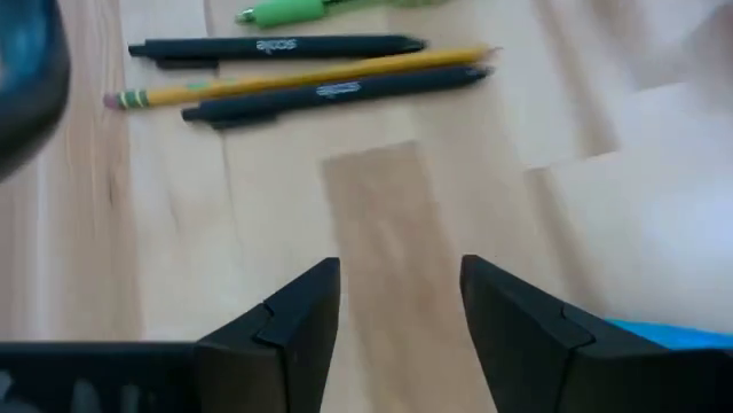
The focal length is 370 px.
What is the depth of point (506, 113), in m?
0.177
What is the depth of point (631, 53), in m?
0.184
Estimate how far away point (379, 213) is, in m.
0.165
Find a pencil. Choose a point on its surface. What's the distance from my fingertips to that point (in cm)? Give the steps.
Where the fingertips would meet: pixel (403, 275), depth ≈ 11.0 cm
Pencil: pixel (131, 99), depth ≈ 17.9 cm
Forward = object depth - fingertip depth = 17.9 - 11.0 = 6.9 cm
Right of the fingertips ≈ -12.6 cm
Down from the fingertips ≈ -7.3 cm
Straight-line distance = sqrt(forward^2 + right^2 + down^2) = sqrt(6.9^2 + (-12.6)^2 + (-7.3)^2) = 16.1 cm
